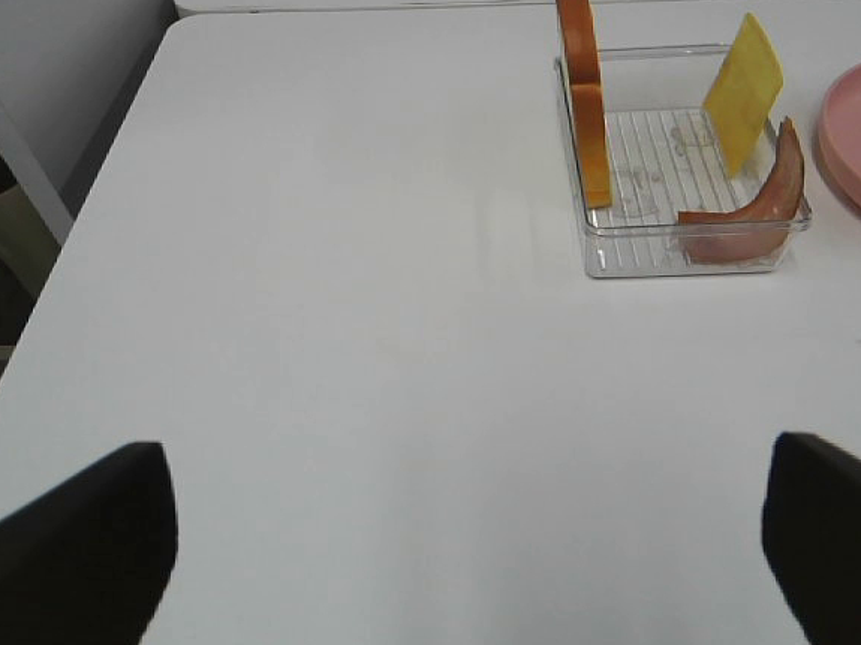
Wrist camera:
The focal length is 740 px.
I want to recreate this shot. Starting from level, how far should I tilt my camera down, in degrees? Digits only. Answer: 52
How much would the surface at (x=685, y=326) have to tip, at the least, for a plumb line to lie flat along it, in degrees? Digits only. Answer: 90
